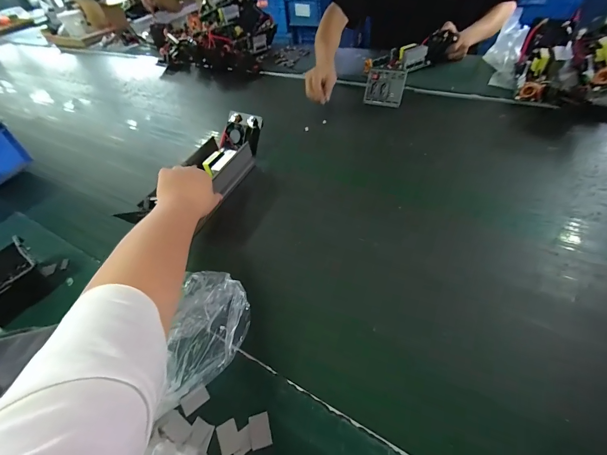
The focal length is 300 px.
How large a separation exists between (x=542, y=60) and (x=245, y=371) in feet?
3.233

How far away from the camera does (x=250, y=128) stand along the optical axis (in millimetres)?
670

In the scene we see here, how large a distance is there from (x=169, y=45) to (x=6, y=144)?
2.454ft

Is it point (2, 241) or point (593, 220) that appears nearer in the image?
point (593, 220)

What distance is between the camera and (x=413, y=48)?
0.909 m

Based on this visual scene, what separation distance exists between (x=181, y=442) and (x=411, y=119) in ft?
2.897

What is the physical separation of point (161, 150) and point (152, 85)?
0.475 metres

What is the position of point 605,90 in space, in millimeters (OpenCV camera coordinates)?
(643, -292, 637)

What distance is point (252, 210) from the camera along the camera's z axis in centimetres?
60.0

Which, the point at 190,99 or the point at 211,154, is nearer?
the point at 211,154

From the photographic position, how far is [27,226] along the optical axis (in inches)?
24.80

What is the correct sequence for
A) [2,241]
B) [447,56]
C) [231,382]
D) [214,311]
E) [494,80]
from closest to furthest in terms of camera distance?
[231,382]
[214,311]
[2,241]
[494,80]
[447,56]

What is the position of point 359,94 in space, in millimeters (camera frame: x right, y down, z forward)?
(164, -391, 879)

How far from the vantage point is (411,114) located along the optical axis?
2.807ft

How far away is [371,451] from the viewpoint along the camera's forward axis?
1.022ft

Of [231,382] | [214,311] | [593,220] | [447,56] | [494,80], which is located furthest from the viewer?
[447,56]

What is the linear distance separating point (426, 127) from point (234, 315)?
2.461 ft

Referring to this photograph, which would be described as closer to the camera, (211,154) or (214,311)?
(214,311)

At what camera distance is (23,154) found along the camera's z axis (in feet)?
2.520

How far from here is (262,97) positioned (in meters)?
0.969

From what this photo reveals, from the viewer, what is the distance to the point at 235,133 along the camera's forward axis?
0.679 meters

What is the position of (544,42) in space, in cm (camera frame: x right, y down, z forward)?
(65.1, -49.8, 80.7)

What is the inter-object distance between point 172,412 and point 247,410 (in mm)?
92
